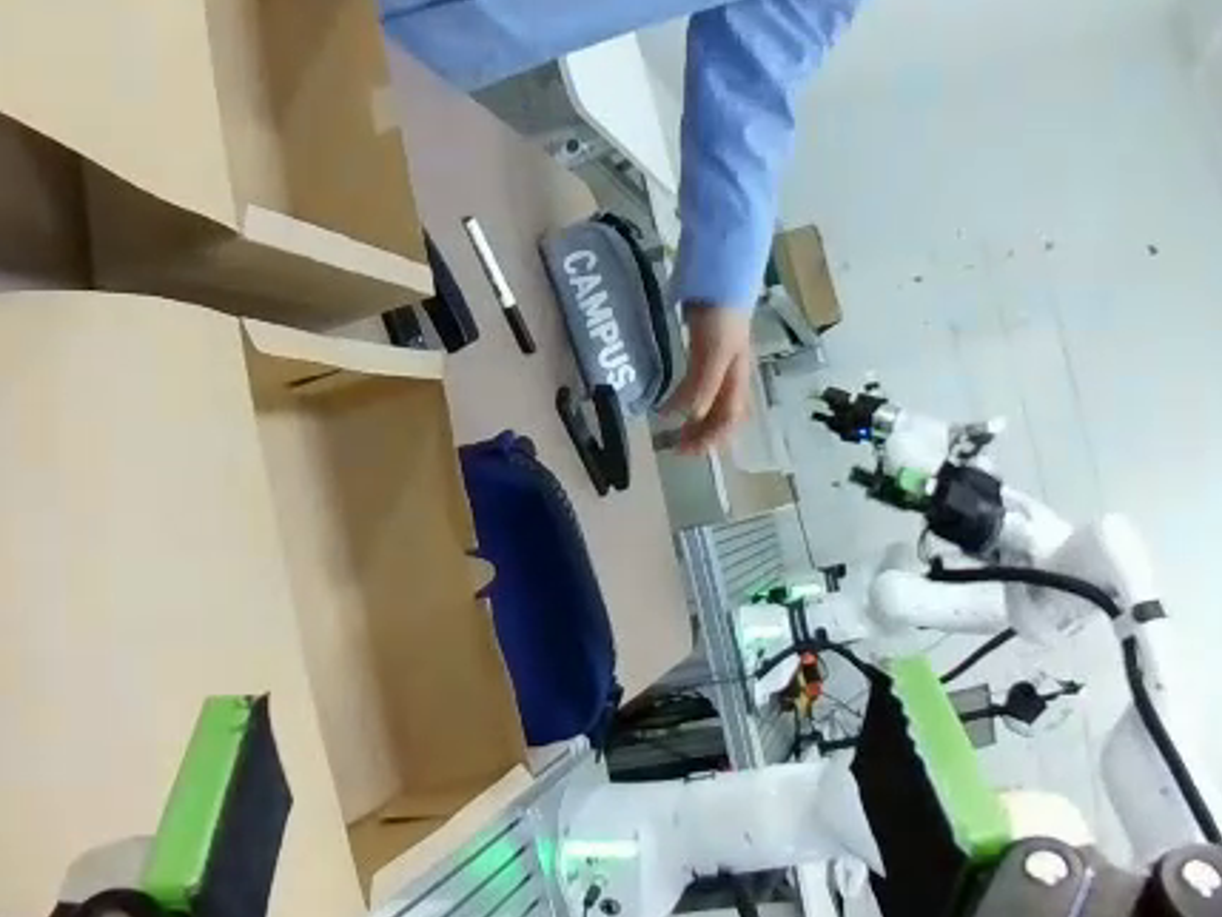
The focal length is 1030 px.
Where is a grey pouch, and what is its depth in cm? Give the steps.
Position in the image: (599, 271)
Opposite edges: (584, 219), (648, 407)
Size in pixels = √((648 - 584)² + (407 - 219)²) = 199 px
Physical size ≈ 21.2 cm
Distance from the camera = focal length · physical size / size in pixels = 1030 · 21.2 / 199 = 109.7 cm
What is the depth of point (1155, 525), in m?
2.859
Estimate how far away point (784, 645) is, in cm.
206.7
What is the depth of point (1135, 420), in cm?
290.2
